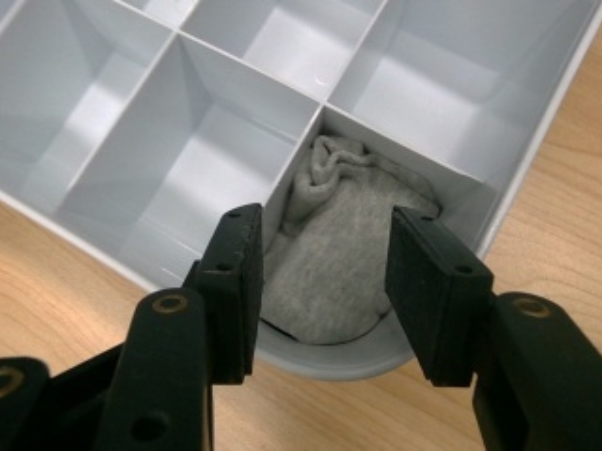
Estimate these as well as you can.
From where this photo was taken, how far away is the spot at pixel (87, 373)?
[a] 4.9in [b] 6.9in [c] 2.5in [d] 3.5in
[c]
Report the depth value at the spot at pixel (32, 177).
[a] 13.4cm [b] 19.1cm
[b]
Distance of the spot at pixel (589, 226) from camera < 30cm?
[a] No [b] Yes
[b]
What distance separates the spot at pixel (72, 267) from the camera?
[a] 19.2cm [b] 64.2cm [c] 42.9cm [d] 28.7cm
[a]
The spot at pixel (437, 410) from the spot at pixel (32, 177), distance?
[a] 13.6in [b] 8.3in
[b]
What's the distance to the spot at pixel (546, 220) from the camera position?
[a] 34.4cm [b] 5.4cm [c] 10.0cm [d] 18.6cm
[d]
